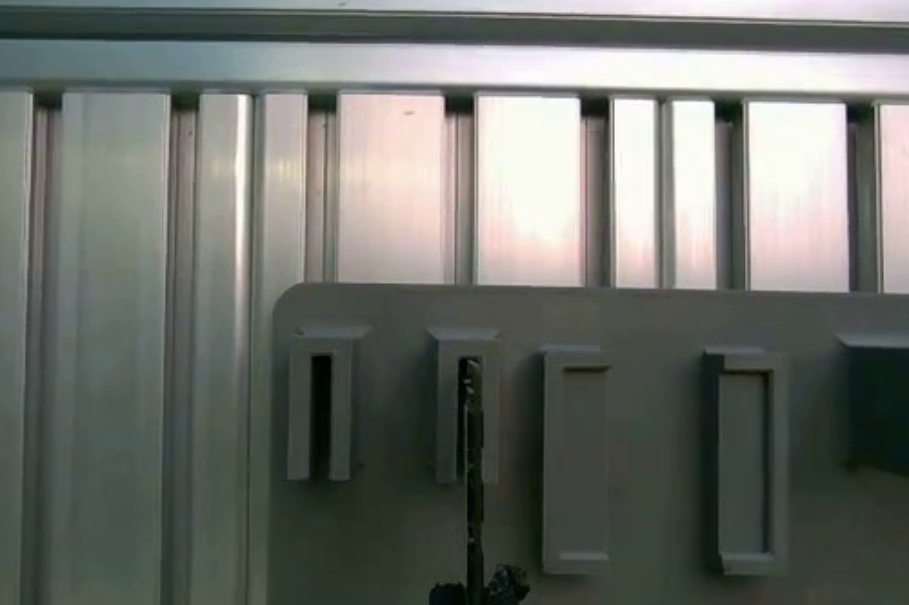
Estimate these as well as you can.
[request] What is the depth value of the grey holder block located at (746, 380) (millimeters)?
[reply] Its depth is about 192mm.
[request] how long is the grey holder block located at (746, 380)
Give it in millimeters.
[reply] Roughly 59mm.
